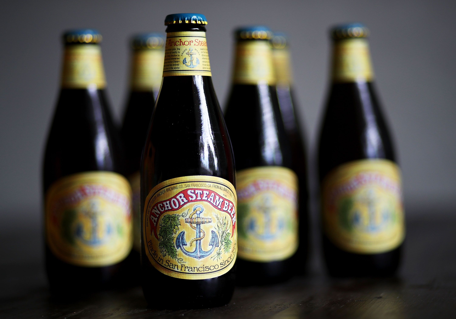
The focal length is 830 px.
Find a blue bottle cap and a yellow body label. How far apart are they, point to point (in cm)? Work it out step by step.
Blue bottle cap: pixel (185, 18), depth ≈ 61.5 cm
Yellow body label: pixel (191, 227), depth ≈ 60.6 cm
Difference across the image ≈ 15.3 cm
Depth difference = 61.5 - 60.6 = 0.9 cm
Straight-line distance = sqrt(difference across the image^2 + depth difference^2) = sqrt(15.3^2 + 0.9^2) = 15.3 cm
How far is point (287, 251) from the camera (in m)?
0.71
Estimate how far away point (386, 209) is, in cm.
73.5
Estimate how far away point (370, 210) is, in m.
0.73
